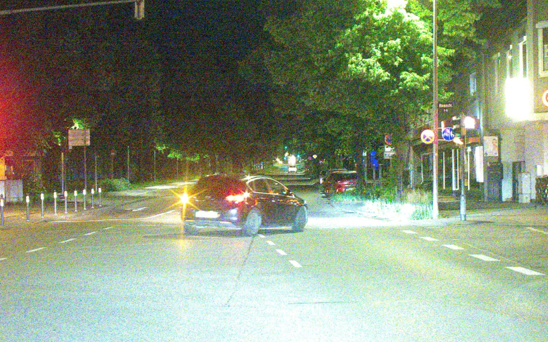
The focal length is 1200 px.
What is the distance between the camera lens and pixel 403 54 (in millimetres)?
38993

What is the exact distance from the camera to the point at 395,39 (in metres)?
39.0

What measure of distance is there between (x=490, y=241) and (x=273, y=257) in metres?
7.15

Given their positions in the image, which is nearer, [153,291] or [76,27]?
[153,291]

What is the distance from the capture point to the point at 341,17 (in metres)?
40.8

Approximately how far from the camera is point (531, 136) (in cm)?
5122

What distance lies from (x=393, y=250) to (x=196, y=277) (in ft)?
24.6

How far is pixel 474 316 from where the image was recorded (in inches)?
498

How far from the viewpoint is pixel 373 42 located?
129 feet

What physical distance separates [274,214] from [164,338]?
18.0 metres

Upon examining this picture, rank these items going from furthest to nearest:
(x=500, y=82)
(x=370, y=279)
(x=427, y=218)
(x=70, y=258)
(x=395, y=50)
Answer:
(x=500, y=82) > (x=395, y=50) > (x=427, y=218) > (x=70, y=258) > (x=370, y=279)

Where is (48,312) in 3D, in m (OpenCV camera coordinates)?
(-2.37, 1.48, 12.59)

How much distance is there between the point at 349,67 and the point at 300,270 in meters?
23.4

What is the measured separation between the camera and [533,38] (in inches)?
1709

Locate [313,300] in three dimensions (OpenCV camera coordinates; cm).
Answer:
(46, 150, 1389)

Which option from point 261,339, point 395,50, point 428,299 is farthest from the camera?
point 395,50

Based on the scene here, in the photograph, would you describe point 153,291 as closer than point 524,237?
Yes

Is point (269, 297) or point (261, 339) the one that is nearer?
point (261, 339)

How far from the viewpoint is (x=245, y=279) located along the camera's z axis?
54.5ft

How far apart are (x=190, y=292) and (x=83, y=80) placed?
48.6 m

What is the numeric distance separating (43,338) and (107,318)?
53.1 inches

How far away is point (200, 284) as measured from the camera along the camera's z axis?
1589cm

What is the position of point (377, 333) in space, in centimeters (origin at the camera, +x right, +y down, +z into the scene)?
(97, 152, 1126)
